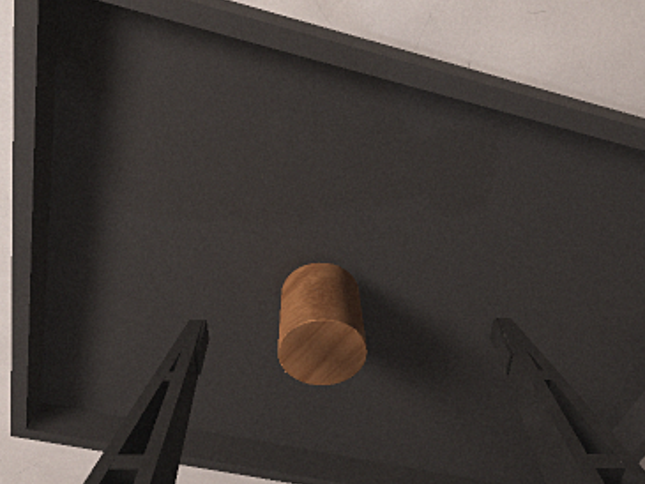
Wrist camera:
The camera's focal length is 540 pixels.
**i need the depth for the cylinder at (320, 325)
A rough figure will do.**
about 20 centimetres

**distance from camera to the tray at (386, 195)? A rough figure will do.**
about 21 centimetres

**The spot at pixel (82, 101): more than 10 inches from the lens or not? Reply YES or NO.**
NO

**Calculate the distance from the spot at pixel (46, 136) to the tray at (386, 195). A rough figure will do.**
about 13 centimetres

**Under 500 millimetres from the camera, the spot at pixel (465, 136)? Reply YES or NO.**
YES

